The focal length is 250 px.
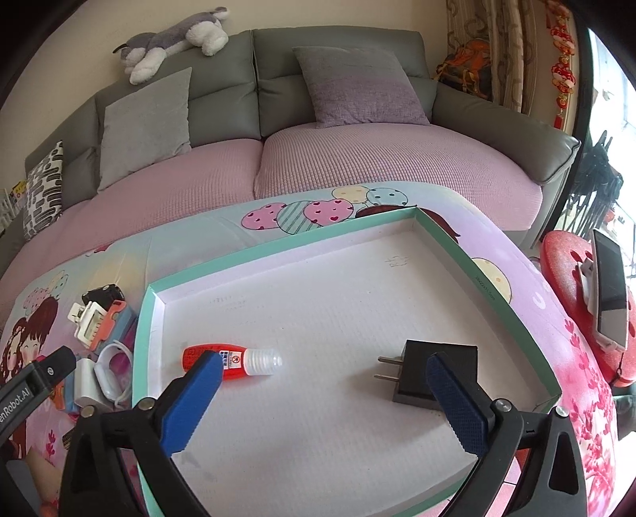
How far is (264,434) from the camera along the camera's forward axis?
136 mm

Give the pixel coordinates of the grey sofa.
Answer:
(338, 37)

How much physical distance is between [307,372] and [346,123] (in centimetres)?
71.8

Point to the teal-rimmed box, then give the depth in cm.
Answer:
[490, 302], 16.9 cm

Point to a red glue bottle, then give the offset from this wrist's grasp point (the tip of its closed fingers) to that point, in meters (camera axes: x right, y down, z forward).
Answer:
[229, 358], offset (-0.065, 0.016, 0.024)

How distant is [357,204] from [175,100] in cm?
79.5

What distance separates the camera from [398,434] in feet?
0.426

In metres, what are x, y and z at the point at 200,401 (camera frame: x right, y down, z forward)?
(-0.049, 0.049, 0.082)

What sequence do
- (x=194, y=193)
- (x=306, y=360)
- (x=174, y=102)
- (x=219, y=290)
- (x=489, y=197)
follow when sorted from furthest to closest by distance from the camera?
(x=174, y=102)
(x=489, y=197)
(x=194, y=193)
(x=219, y=290)
(x=306, y=360)

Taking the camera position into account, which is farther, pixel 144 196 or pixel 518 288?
pixel 144 196

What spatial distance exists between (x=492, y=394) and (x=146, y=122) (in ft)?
3.334

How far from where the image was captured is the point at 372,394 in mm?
150

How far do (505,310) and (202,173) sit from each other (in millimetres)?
589

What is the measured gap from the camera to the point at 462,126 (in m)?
0.659

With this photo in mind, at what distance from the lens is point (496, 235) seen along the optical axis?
254 millimetres

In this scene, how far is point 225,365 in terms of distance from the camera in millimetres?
151

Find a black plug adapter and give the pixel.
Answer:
(421,376)

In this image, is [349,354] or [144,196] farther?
[144,196]

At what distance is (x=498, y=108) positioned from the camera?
0.550 meters

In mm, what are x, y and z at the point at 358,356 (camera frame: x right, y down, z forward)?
(26, 54, 170)

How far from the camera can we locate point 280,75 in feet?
2.207
